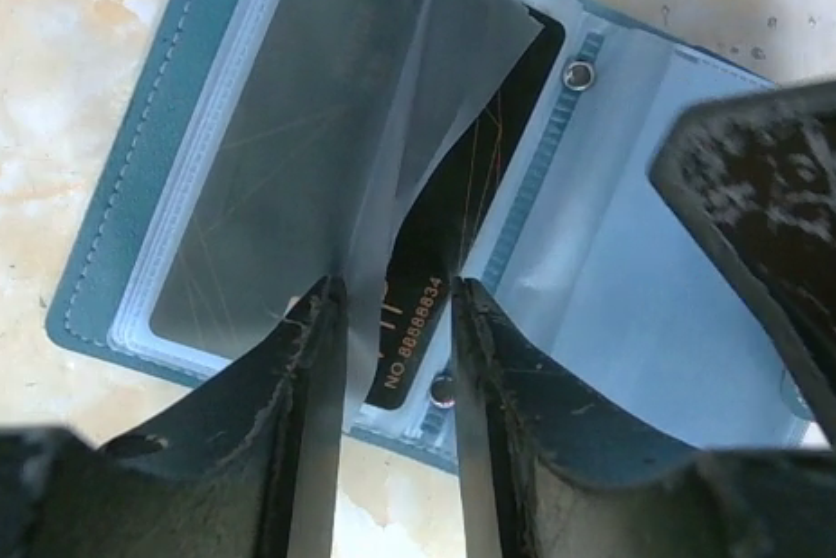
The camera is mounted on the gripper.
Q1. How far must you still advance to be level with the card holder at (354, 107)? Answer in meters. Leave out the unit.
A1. 0.030

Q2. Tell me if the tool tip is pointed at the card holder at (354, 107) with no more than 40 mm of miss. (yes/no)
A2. Yes.

